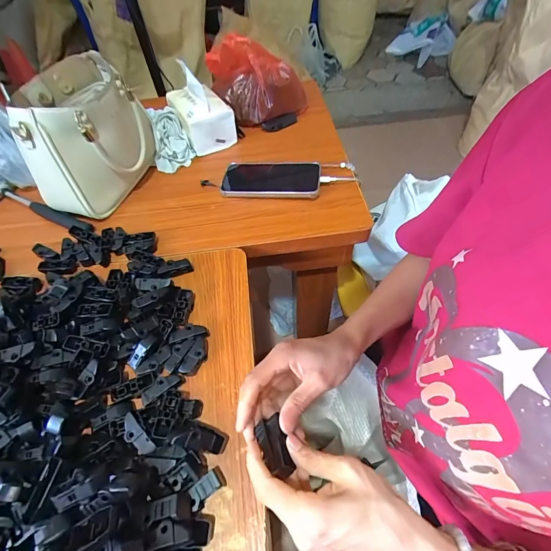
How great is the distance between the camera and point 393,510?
0.737 ft

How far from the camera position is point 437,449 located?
251 millimetres

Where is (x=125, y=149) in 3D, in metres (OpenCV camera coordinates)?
(-0.245, -0.206, 0.532)

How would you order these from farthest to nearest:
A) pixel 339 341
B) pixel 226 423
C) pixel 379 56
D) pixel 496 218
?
1. pixel 379 56
2. pixel 226 423
3. pixel 339 341
4. pixel 496 218

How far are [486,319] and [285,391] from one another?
0.20 meters

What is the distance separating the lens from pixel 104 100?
0.47 metres

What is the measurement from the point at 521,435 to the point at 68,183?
581 mm

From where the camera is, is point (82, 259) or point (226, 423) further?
point (82, 259)

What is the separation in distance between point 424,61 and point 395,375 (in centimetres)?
207.2

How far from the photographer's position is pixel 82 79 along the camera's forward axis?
533 mm

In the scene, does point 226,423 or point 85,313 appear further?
point 85,313

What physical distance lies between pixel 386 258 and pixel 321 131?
1.080 ft

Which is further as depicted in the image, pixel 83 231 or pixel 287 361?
pixel 83 231

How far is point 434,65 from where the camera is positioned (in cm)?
182.7

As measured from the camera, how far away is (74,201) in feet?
1.64

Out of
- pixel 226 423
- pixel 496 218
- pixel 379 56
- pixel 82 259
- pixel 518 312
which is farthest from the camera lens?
pixel 379 56

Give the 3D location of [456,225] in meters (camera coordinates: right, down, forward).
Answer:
(0.154, -0.042, 0.276)

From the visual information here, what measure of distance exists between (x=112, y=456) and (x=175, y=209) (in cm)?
36.4

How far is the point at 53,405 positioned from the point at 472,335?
396 mm

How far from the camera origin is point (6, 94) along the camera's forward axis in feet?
3.74

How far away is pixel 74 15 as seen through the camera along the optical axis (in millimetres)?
1568

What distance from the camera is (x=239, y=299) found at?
1.435ft

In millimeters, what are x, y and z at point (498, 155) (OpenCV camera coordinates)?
(161, -87, 236)
